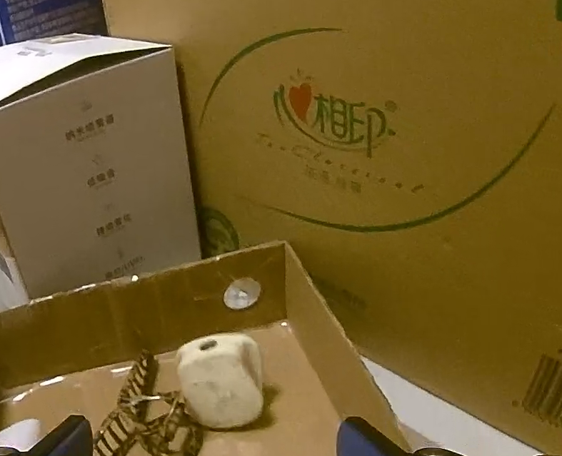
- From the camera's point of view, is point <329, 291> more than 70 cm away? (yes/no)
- No
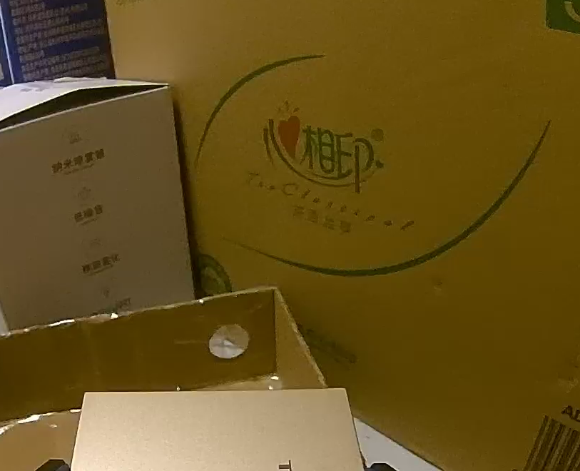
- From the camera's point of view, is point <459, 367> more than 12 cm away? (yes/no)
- Yes
